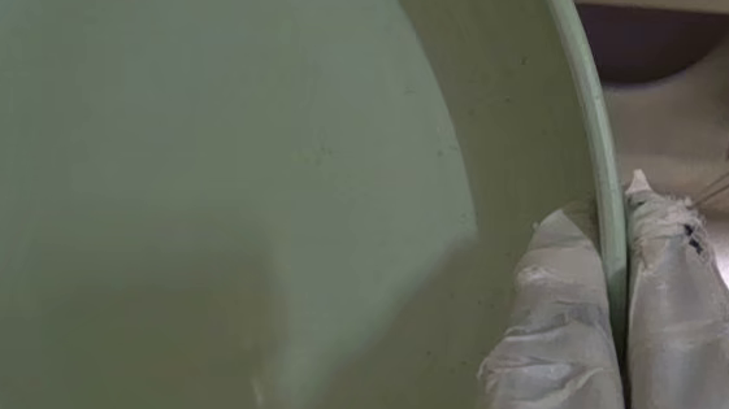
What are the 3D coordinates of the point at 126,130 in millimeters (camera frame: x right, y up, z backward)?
(-46, 14, -185)

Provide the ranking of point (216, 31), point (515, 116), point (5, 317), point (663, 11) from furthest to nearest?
point (663, 11) > point (5, 317) > point (216, 31) > point (515, 116)

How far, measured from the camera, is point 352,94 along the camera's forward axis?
0.525 ft

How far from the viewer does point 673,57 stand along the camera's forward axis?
648 mm

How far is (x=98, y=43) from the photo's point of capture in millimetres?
183

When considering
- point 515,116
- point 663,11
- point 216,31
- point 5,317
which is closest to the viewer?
point 515,116

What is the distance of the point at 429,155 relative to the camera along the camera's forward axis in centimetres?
15.4

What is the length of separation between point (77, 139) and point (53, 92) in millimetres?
10

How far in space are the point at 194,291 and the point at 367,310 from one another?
3.9 centimetres

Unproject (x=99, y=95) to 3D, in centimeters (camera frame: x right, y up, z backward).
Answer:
(-5.1, 2.1, -18.5)

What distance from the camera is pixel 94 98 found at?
0.610ft

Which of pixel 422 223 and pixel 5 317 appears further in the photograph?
pixel 5 317

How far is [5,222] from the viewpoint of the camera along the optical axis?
197 mm

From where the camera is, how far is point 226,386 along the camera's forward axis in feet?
0.60

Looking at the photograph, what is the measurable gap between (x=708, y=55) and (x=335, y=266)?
22.33 inches

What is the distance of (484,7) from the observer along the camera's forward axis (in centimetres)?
13.9

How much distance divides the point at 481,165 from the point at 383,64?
2.6cm

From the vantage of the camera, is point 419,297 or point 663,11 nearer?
point 419,297

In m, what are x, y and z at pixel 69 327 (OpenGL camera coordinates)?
(-0.061, -0.027, -0.195)

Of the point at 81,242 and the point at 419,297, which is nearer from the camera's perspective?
the point at 419,297

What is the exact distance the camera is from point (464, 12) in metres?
0.14

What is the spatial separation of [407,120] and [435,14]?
0.064 ft

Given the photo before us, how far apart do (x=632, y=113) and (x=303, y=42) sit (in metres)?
0.58
